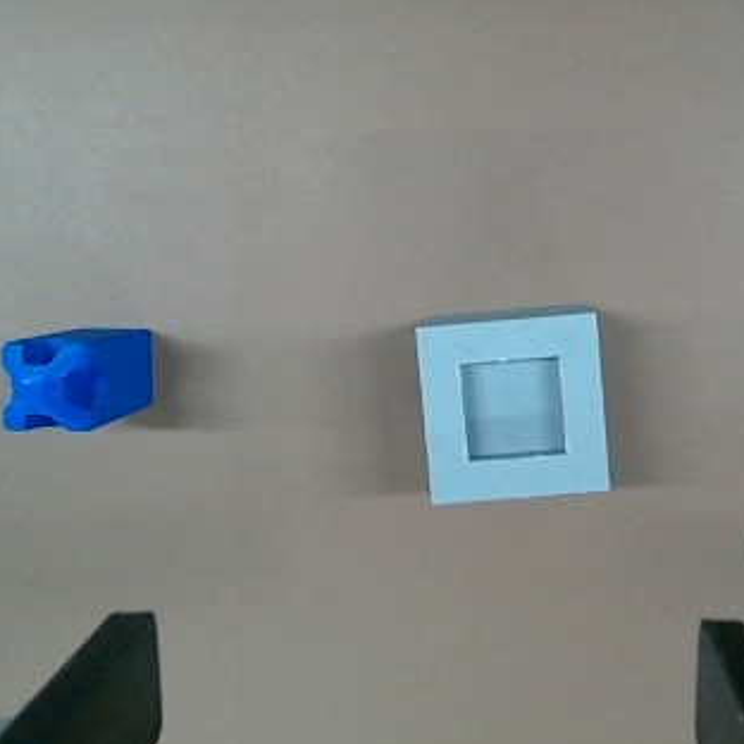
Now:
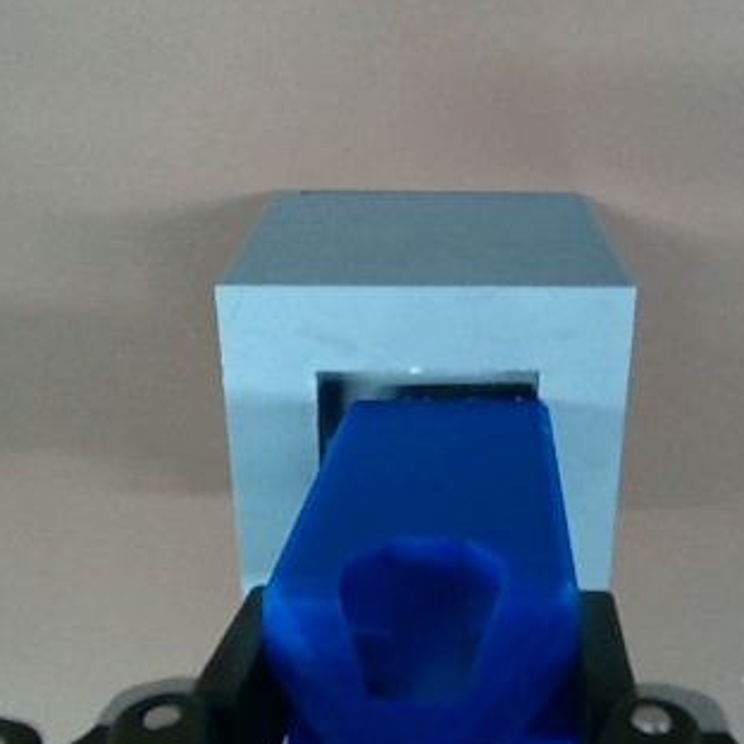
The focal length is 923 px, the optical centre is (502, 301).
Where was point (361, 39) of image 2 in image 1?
[467, 239]
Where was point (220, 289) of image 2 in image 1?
[417, 329]
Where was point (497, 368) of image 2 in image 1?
[539, 356]
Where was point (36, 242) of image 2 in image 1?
[314, 353]
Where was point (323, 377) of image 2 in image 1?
[462, 366]
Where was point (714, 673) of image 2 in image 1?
[713, 605]
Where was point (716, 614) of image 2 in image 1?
[706, 559]
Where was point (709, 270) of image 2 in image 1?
[658, 338]
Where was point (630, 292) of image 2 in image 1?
[593, 315]
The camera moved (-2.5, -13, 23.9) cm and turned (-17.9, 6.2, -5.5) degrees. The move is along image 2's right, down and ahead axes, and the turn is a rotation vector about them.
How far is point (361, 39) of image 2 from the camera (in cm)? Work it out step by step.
Same point in image 1: (467, 239)
Lens distortion: small
Corrected for the turn = (467, 239) rotated by (17.9, -6.2, 5.5) degrees = (380, -78)
Disparity in y = -78 - 39 = -117 px
Pixels from centre = -78 - 301 = -379 px
Depth = (focal length * move down - pixels from centre * move ahead) / disparity = (923 * (-13) - (-379) * 23.9) / (-117) = (-11999 - (-9058.1)) / (-117) = -2940.9 / (-117) = 25.1 cm
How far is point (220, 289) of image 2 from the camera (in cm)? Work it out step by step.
Same point in image 1: (417, 329)
Lens distortion: small
Corrected for the turn = (417, 329) rotated by (17.9, -6.2, 5.5) degrees = (320, 18)
Disparity in y = 18 - 289 = -271 px
Pixels from centre = 18 - 301 = -283 px
Depth = (focal length * move down - pixels from centre * move ahead) / disparity = (923 * (-13) - (-283) * 23.9) / (-271) = (-11999 - (-6763.7)) / (-271) = -5235.3 / (-271) = 19.3 cm
